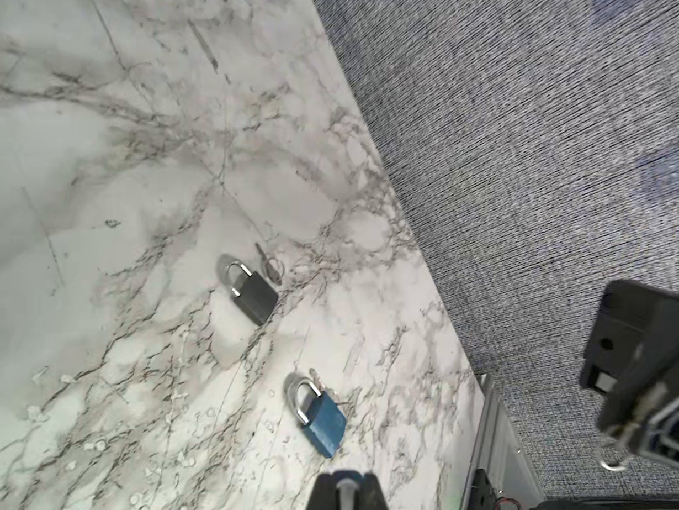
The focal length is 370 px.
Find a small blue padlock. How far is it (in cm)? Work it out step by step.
Pixel: (322, 421)
Endpoints: (295, 384), (339, 445)
Span in pixels = √((339 − 295)² + (445 − 384)²) = 75 px
True span ≈ 5.9 cm
Distance = focal length × true span / span in pixels = 370 × 5.9 / 75 = 29.1 cm
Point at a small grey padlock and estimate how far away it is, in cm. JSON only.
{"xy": [255, 294], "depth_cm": 29.0}
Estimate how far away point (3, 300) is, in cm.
17.7
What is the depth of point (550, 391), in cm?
66.4
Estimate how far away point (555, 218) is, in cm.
57.4
